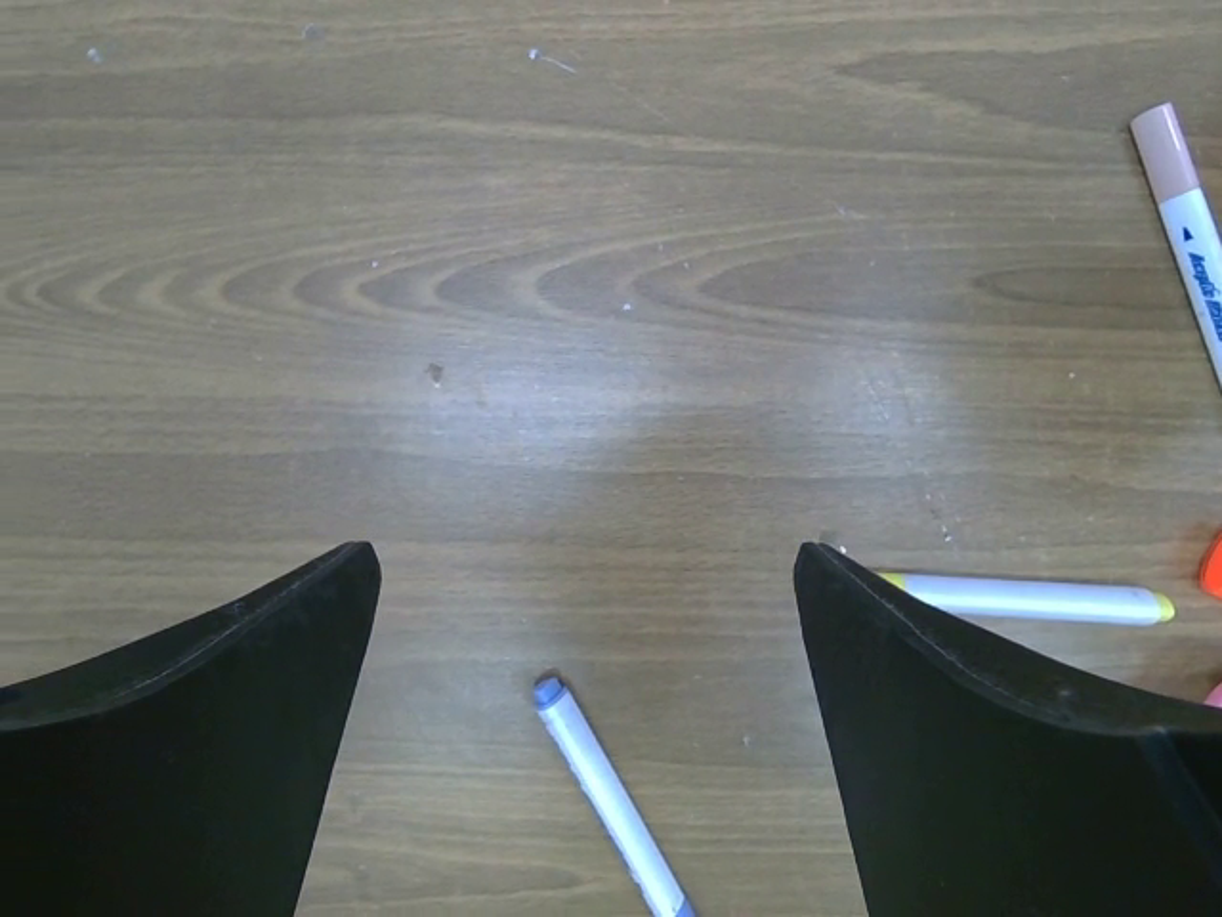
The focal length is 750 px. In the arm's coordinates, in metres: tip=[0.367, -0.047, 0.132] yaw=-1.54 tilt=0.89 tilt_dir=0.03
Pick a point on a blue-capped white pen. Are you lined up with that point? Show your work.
Blue-capped white pen: pixel (558, 707)
Spot straight below the gripper: (600, 524)
Gap right in the picture ≈ -0.014 m
Gap up in the picture ≈ -0.063 m
Picture right, in the arm's axes = (cos(yaw), sin(yaw)) = (cos(-1.54), sin(-1.54)) = (0.031, -1.000)
Picture up, in the arm's axes = (-sin(yaw), cos(yaw)) = (1.000, 0.031)
Move = gap right × picture right + gap up × picture up = -0.014 × (0.031, -1.000) + (-0.063) × (1.000, 0.031) = (-0.063, 0.012) m
Target = tip + move = (0.367, -0.047) + (-0.063, 0.012) = (0.304, -0.035) m
Length of the move = √((-0.063)² + 0.012²) = 0.064 m
Lined up (within 0.02 m)? 0.064 ≥ 0.02, so no
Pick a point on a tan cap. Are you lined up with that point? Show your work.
Tan cap: pixel (1156, 128)
Spot straight below the gripper: (600, 524)
Gap right in the picture ≈ 0.189 m
Gap up in the picture ≈ 0.132 m
Picture right, in the arm's axes = (cos(yaw), sin(yaw)) = (cos(-1.54), sin(-1.54)) = (0.031, -1.000)
Picture up, in the arm's axes = (-sin(yaw), cos(yaw)) = (1.000, 0.031)
Move = gap right × picture right + gap up × picture up = 0.189 × (0.031, -1.000) + 0.132 × (1.000, 0.031) = (0.138, -0.185) m
Target = tip + move = (0.367, -0.047) + (0.138, -0.185) = (0.505, -0.232) m
Length of the move = √(0.138² + (-0.185)²) = 0.231 m
Lined up (within 0.02 m)? 0.231 ≥ 0.02, so no
